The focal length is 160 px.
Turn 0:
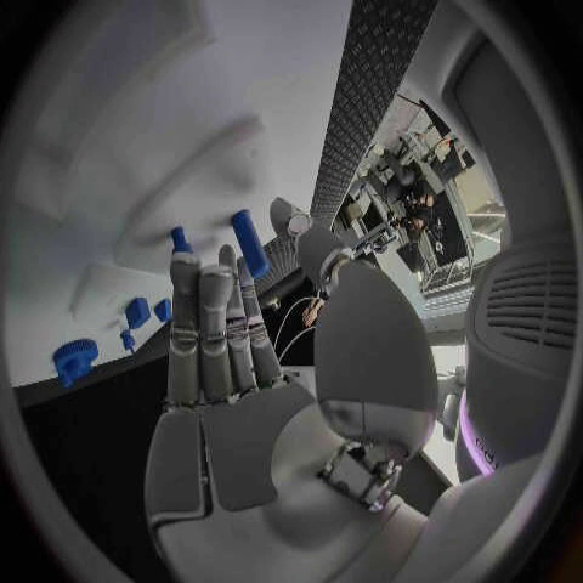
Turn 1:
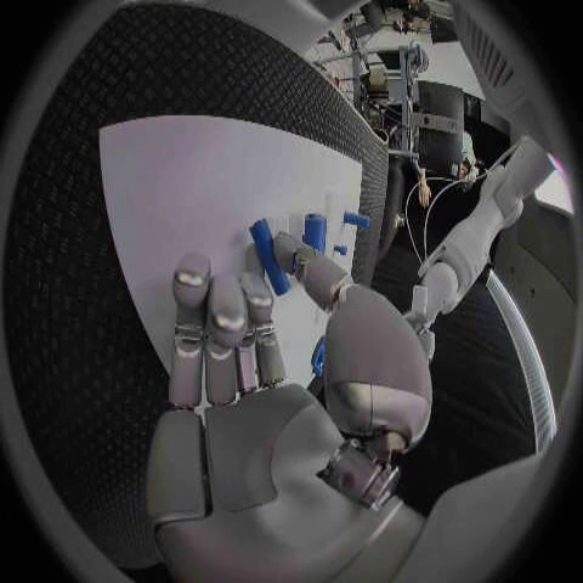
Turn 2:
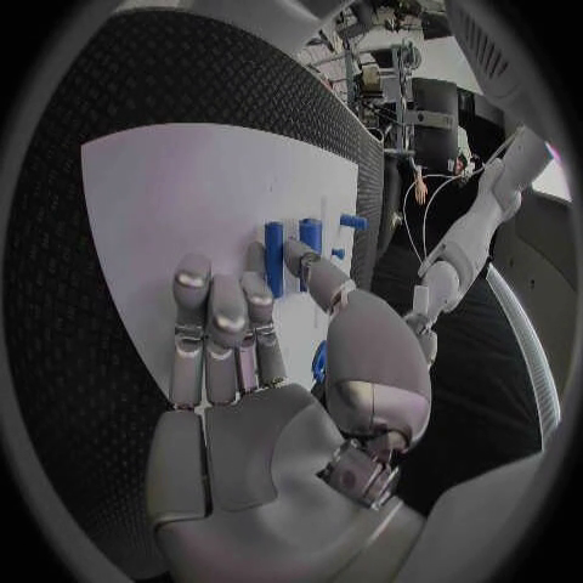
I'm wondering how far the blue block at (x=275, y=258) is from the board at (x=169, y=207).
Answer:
approx. 8.6cm
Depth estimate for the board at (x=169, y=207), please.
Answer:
approx. 7.8cm
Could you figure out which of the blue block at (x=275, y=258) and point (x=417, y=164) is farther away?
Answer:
point (x=417, y=164)
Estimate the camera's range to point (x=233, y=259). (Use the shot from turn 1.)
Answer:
approx. 12.8cm
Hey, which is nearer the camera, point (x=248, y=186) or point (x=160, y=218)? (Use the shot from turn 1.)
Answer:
point (x=160, y=218)
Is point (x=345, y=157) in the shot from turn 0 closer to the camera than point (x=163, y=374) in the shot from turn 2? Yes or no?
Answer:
no
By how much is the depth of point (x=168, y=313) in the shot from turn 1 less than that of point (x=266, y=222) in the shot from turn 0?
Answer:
7.6cm
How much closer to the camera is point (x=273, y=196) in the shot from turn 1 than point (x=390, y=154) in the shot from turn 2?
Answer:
69.1cm
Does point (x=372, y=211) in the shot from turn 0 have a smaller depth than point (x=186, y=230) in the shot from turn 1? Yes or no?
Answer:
no
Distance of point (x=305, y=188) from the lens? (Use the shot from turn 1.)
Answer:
approx. 16.9cm
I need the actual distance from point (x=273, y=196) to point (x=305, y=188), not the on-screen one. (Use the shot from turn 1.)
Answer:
approx. 4.9cm
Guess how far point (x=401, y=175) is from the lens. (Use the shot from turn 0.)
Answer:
approx. 162.7cm
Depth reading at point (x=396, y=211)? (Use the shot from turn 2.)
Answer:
approx. 120.3cm
